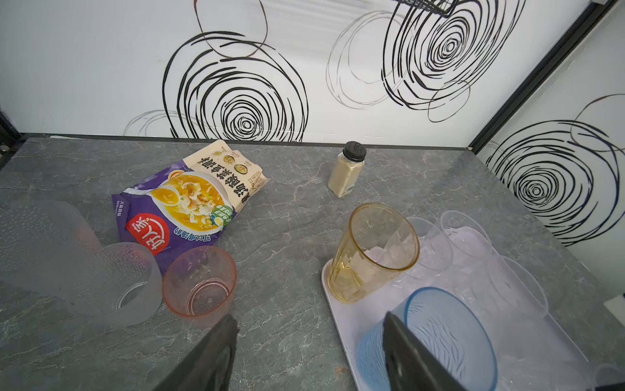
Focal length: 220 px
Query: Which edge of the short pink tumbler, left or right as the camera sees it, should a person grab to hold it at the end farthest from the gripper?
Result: left
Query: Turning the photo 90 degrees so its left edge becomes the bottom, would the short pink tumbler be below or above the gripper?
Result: below
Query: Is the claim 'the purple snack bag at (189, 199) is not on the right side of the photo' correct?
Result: yes
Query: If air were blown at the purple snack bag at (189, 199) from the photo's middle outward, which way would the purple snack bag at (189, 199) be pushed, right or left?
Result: left
